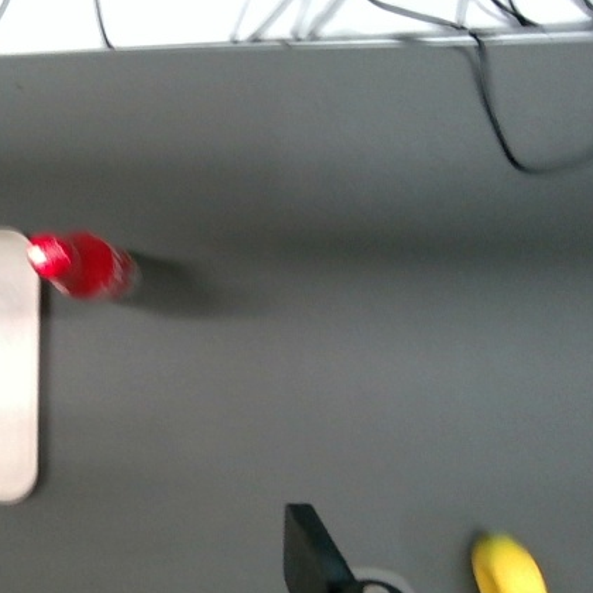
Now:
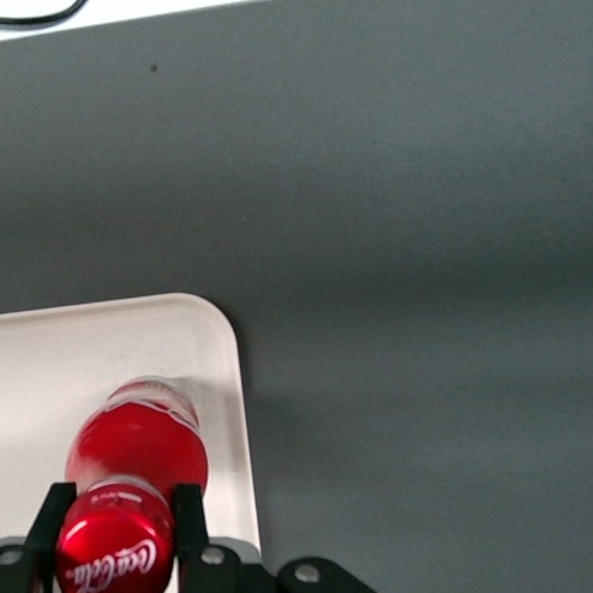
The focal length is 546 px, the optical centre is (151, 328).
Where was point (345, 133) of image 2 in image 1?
[116, 148]
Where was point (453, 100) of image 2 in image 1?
[181, 136]
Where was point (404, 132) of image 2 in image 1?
[150, 151]
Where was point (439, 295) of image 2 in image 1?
[155, 253]
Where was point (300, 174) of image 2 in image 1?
[86, 170]
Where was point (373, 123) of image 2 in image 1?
[133, 144]
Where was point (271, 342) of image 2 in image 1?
hidden
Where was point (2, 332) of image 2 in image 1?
out of view
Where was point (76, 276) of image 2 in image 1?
out of view
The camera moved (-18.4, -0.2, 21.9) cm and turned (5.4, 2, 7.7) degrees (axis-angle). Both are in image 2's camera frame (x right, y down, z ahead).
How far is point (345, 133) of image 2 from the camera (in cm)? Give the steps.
In image 1: (116, 148)
Lens distortion: small
Without the rotation = (116, 148) rotated by (-5.4, -2, -7.7) degrees = (78, 210)
Disparity in x = 78 - 345 = -267 px
Pixels from centre = 78 - 151 = -73 px
Depth = (focal length * move right - pixels from centre * move ahead) / disparity = (546 * (-18.4) - (-73) * 21.9) / (-267) = (-10046.4 - (-1598.7)) / (-267) = -8447.7 / (-267) = 31.6 cm
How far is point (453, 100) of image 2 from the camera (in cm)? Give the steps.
In image 1: (181, 136)
Lens distortion: small
Without the rotation = (181, 136) rotated by (-5.4, -2, -7.7) degrees = (140, 191)
Disparity in x = 140 - 453 = -313 px
Pixels from centre = 140 - 151 = -11 px
Depth = (focal length * move right - pixels from centre * move ahead) / disparity = (546 * (-18.4) - (-11) * 21.9) / (-313) = (-10046.4 - (-240.9)) / (-313) = -9805.5 / (-313) = 31.3 cm
